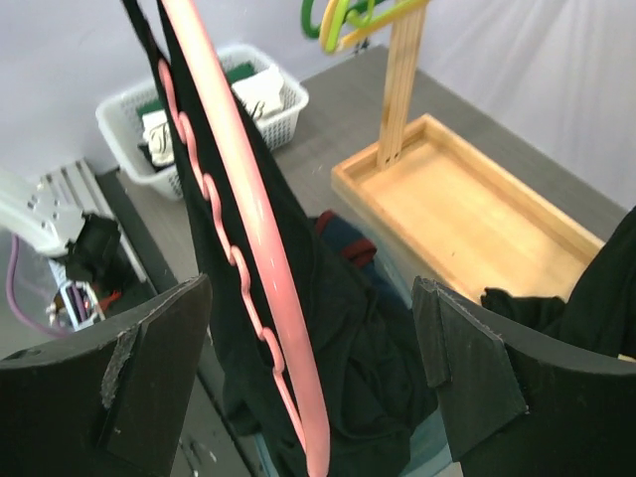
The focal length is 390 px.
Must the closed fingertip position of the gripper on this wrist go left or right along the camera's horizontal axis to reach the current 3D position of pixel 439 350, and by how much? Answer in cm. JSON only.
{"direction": "right", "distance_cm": 4.1}

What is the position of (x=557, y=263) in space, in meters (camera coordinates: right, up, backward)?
(0.385, -0.042, -0.623)

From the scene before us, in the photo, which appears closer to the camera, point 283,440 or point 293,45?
point 283,440

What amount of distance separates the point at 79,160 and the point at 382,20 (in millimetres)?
695

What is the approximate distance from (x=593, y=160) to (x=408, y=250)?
386 millimetres

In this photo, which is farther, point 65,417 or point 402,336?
point 402,336

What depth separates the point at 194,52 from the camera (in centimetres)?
14.9

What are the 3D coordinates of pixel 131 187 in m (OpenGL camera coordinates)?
(-0.368, 0.099, -0.757)

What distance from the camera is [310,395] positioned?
15.3cm

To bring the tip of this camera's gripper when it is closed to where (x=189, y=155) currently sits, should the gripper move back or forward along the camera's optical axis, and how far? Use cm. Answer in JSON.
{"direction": "forward", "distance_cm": 9.3}

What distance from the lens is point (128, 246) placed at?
677 millimetres

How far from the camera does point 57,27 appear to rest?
62.4 cm

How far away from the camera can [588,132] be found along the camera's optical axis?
0.664 metres

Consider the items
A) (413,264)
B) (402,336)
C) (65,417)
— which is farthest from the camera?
(413,264)

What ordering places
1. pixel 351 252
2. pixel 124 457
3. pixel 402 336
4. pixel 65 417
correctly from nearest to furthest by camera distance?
pixel 65 417
pixel 124 457
pixel 402 336
pixel 351 252

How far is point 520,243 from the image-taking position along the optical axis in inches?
25.41

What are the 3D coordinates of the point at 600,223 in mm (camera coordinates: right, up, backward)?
(488, 26, -668)

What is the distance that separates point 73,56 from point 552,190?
0.884 m

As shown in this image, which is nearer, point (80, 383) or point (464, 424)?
point (80, 383)

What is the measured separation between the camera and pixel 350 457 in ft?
1.214

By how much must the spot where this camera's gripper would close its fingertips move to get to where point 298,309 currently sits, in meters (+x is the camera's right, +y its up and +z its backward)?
(-0.005, -0.010, -0.002)

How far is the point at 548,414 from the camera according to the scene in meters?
0.064

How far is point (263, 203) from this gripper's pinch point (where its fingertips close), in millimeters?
36

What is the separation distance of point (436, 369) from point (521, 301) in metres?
0.474

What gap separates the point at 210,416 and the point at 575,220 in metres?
0.673

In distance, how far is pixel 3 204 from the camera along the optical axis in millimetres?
438

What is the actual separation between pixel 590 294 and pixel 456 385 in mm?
445
